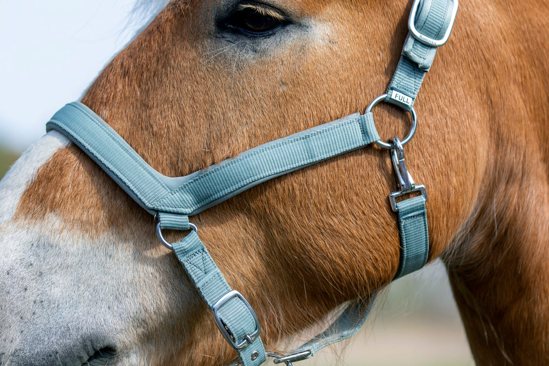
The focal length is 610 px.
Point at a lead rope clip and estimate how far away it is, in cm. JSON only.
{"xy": [402, 175], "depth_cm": 49.8}
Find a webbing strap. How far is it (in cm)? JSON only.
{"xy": [213, 176], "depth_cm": 48.6}
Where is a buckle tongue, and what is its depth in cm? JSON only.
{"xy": [226, 331], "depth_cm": 48.1}
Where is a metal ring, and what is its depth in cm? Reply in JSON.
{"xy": [409, 134], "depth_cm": 50.0}
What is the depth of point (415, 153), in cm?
50.6
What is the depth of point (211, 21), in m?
0.51
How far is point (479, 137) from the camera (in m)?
0.53
